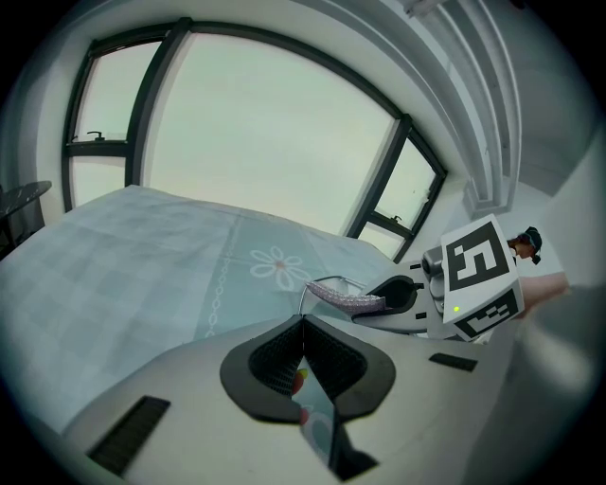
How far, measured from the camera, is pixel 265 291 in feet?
0.83

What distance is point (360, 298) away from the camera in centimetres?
16.7

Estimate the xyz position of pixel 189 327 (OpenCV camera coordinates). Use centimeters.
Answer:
(-14.6, 10.9, 14.2)

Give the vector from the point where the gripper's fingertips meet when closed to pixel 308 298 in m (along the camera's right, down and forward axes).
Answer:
(0.005, 0.058, 0.166)

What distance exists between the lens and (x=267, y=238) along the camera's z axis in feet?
1.45

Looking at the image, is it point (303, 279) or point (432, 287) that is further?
point (303, 279)

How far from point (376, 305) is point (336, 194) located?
1.02m

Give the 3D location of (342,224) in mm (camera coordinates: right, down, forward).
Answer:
(350, -170, 1205)

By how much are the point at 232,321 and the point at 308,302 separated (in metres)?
0.14

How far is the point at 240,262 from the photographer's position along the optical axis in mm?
296

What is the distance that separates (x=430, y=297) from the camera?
0.389 feet

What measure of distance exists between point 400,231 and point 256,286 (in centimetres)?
159.4

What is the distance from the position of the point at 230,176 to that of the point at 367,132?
3.368 ft

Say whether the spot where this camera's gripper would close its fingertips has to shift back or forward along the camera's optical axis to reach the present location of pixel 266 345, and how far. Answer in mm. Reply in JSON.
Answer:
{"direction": "back", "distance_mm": 48}

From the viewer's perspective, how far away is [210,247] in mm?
298

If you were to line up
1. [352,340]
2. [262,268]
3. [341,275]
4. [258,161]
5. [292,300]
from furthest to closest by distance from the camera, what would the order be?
[258,161] > [341,275] > [262,268] > [292,300] > [352,340]

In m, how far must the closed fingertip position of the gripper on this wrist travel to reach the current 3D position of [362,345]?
0.06

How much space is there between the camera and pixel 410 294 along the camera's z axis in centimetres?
14.5

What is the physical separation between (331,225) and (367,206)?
33.1 centimetres

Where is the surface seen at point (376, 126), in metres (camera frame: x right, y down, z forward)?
(0.568, -0.896, 0.837)

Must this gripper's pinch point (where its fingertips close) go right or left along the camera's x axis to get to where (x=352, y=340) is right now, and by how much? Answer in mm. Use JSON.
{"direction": "right", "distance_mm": 19}

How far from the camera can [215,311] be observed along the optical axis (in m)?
0.18

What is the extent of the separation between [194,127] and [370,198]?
1.30 m

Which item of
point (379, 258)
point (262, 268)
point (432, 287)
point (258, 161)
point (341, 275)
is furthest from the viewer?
point (258, 161)

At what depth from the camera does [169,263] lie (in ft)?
0.68

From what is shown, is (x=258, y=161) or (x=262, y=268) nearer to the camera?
(x=262, y=268)

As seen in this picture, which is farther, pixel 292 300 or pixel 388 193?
pixel 388 193
